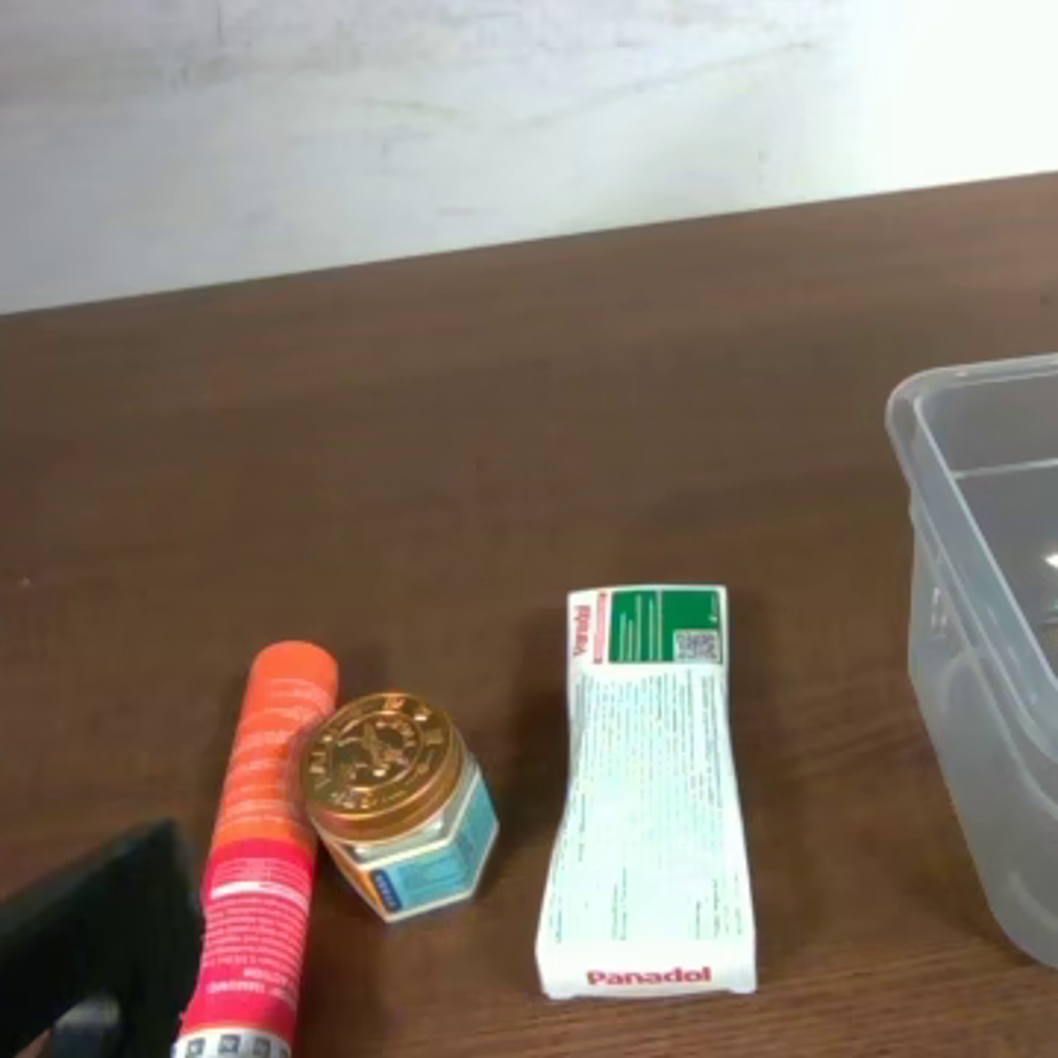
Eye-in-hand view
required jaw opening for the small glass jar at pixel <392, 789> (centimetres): 4.0
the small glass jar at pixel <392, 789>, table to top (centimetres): 5.0
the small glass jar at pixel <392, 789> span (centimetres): 5.9
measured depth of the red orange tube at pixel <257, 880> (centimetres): 23.6
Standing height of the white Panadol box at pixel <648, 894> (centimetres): 3.1
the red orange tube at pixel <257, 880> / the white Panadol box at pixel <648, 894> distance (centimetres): 9.8
